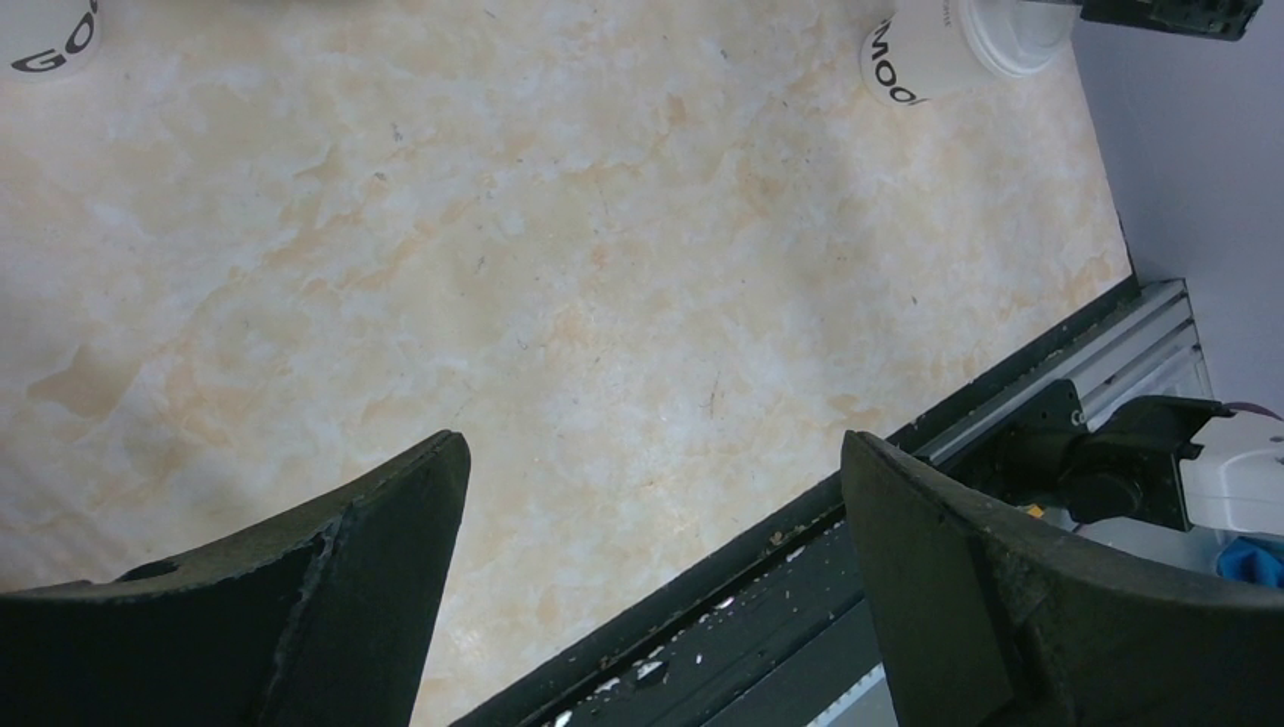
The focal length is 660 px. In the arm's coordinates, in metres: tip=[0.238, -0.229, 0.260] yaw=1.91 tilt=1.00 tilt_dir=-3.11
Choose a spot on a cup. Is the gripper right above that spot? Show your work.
Cup: pixel (951, 44)
Where the gripper would land: (472, 421)
Gap right in the picture ≈ 0.281 m
Gap up in the picture ≈ 0.241 m
Picture right, in the arm's axes = (cos(yaw), sin(yaw)) = (cos(1.91), sin(1.91)) = (-0.333, 0.943)
Picture up, in the arm's axes = (-sin(yaw), cos(yaw)) = (-0.943, -0.333)
Move = gap right * picture right + gap up * picture up = 0.281 * (-0.333, 0.943) + 0.241 * (-0.943, -0.333) = (-0.321, 0.185) m
Goal = tip + move = (0.238, -0.229) + (-0.321, 0.185) = (-0.083, -0.044) m
Distance to move = sqrt((-0.321)^2 + 0.185^2) = 0.370 m
Lined up (within 0.02 m)? 0.370 >= 0.02, so no
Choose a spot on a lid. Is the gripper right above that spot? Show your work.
Lid: pixel (1031, 44)
Where the gripper would land: (472, 421)
Gap right in the picture ≈ 0.311 m
Gap up in the picture ≈ 0.231 m
Picture right, in the arm's axes = (cos(yaw), sin(yaw)) = (cos(1.91), sin(1.91)) = (-0.333, 0.943)
Picture up, in the arm's axes = (-sin(yaw), cos(yaw)) = (-0.943, -0.333)
Move = gap right * picture right + gap up * picture up = 0.311 * (-0.333, 0.943) + 0.231 * (-0.943, -0.333) = (-0.321, 0.216) m
Goal = tip + move = (0.238, -0.229) + (-0.321, 0.216) = (-0.083, -0.013) m
Distance to move = sqrt((-0.321)^2 + 0.216^2) = 0.387 m
Lined up (within 0.02 m)? 0.387 >= 0.02, so no
